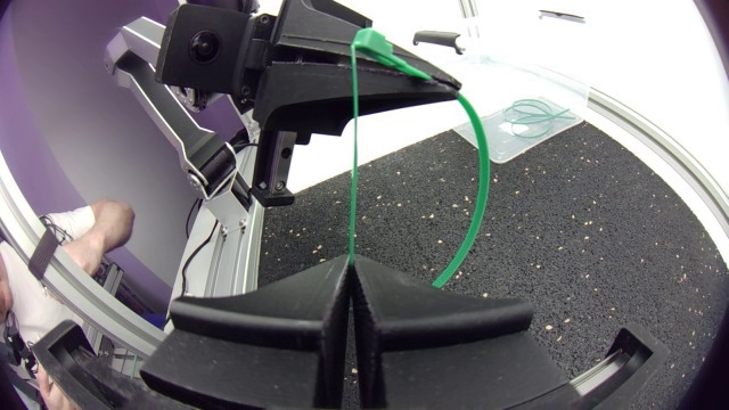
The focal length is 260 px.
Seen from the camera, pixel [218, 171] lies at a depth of 362 millimeters.
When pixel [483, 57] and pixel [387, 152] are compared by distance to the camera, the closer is pixel [387, 152].
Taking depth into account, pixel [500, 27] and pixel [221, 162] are 533 millimeters apart.
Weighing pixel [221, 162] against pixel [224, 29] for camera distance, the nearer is pixel [224, 29].
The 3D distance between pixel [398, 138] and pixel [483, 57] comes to 485 millimeters.
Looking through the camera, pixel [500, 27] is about 342 millimeters away.
